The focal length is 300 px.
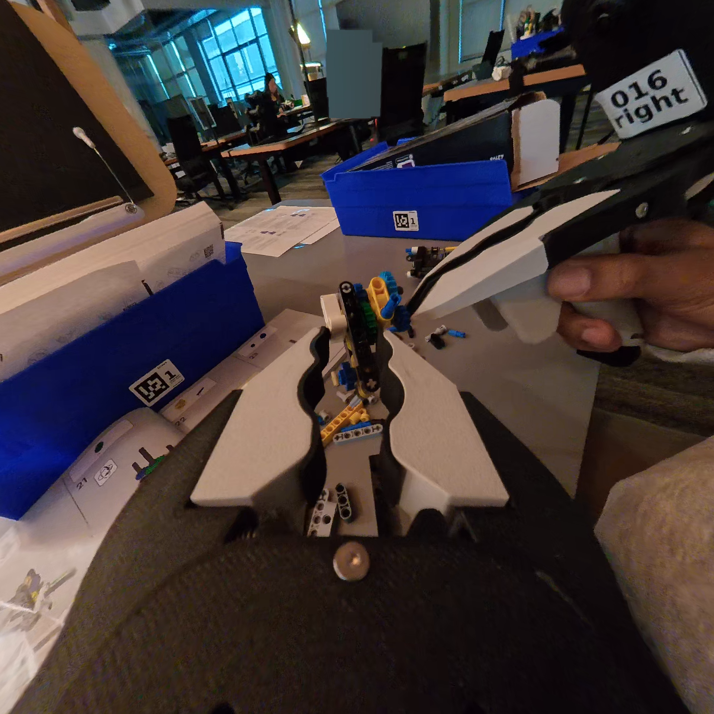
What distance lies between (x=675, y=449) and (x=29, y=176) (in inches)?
24.24

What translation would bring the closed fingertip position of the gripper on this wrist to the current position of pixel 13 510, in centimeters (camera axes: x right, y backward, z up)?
(-25.7, -7.2, -12.9)

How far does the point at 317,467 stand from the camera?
0.229 feet

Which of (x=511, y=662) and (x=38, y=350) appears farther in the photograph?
(x=38, y=350)

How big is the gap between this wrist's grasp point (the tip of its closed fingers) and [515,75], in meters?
1.655

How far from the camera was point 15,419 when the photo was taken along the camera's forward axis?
20.7 cm

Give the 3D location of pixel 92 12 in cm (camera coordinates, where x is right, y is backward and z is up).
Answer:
(-406.5, -460.9, 529.5)

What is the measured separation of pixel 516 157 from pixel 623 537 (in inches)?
16.75

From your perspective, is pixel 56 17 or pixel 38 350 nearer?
pixel 38 350

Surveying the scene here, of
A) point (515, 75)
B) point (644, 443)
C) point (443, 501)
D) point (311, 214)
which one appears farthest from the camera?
point (515, 75)

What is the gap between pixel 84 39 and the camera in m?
4.660

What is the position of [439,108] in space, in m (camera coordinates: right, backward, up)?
(1.027, -3.736, 3.105)

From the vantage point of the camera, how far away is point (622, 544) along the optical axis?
103mm

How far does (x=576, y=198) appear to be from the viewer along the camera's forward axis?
0.509 ft

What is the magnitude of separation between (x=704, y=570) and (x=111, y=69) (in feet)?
26.399

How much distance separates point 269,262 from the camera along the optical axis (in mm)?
523

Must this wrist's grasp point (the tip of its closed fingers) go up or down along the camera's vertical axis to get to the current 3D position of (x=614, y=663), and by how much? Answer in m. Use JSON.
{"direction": "down", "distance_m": 0.056}

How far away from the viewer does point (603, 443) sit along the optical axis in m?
0.196

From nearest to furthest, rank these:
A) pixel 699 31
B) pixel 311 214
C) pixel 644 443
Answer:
1. pixel 699 31
2. pixel 644 443
3. pixel 311 214

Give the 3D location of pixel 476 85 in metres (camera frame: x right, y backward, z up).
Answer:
(0.530, -1.324, 1.201)

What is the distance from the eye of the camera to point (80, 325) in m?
0.225

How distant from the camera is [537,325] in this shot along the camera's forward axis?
157 mm

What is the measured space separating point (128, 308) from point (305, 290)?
21.9 cm

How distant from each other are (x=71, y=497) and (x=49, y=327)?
0.127 metres

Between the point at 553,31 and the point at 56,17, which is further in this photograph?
the point at 56,17

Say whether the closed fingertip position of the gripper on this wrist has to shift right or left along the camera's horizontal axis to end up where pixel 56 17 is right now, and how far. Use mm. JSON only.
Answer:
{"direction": "left", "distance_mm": 3782}

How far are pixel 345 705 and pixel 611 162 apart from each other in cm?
22.3
